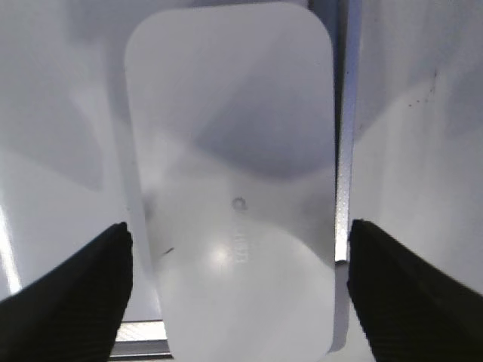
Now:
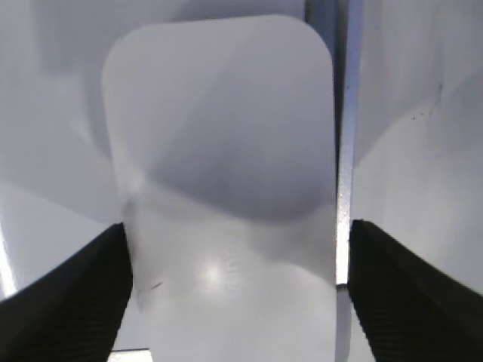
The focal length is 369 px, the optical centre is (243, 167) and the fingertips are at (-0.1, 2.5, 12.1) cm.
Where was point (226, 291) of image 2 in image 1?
[233, 262]
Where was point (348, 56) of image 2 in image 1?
[347, 43]
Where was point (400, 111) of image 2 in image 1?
[397, 96]
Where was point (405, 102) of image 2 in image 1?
[402, 88]
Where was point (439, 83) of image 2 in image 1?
[434, 72]
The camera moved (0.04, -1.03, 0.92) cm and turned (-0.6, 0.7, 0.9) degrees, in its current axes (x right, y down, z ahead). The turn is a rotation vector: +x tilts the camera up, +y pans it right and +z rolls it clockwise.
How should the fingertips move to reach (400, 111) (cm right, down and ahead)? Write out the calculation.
Same point in image 1: (397, 96)
Lens distortion: small
With the camera's turn undone = (397, 96) rotated by (0.6, -0.7, -0.9) degrees = (391, 90)
Parallax in y = 90 − 111 = -21 px
Pixels from centre = 90 − 167 = -77 px
Depth = (focal length × move down − pixels from centre × move ahead) ÷ parallax = (369 × (-1.03) − (-77) × 0.92) ÷ (-21) = (-380.07 − (-70.84)) ÷ (-21) = -309.23 ÷ (-21) = 14.7 cm
Right of the camera = (x − centre x) × depth ÷ focal length = (400 − 243) × 14.7 ÷ 369 = 6.3 cm
Down from the camera = (y − centre y) × depth ÷ focal length = (111 − 167) × 14.7 ÷ 369 = -2.2 cm
From the fingertips = (right, down, depth) − fingertips = (6.3, -2.2, 14.7) − (-0.1, 2.5, 12.1) = (6.4, -4.7, 2.6) cm
Would the fingertips close on that exact spot? no
